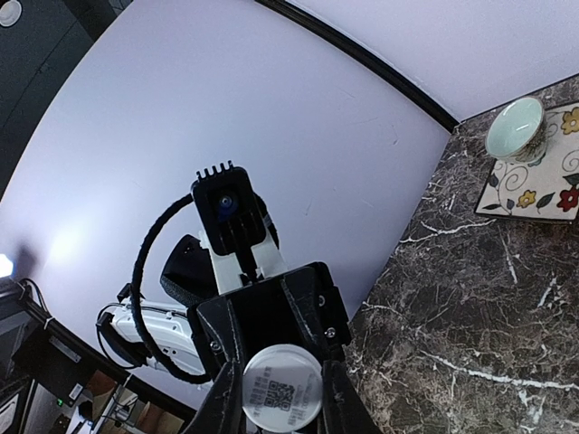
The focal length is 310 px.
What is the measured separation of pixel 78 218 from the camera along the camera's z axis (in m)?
0.636

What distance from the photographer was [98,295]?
64.0 cm

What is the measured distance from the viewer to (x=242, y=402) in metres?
0.081

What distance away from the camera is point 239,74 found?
69.1 cm

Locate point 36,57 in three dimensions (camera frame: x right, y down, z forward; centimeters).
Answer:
(-238.2, -156.3, 208.3)

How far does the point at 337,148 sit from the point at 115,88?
573 millimetres

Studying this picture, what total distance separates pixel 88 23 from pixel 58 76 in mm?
662

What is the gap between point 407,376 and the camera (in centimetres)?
39.5

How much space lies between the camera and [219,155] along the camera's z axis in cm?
68.2

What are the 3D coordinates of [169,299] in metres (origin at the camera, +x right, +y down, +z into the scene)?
(-0.254, 0.186, 0.659)

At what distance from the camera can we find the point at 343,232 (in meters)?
0.714

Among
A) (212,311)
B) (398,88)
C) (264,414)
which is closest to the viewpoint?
(264,414)

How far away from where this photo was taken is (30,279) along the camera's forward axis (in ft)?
2.012

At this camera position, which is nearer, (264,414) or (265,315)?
(264,414)

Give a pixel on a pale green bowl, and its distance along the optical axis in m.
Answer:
[516, 127], 0.382 m

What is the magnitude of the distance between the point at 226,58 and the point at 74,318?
0.751m

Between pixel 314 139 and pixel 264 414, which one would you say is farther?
pixel 314 139

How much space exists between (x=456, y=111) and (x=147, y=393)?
1071 mm
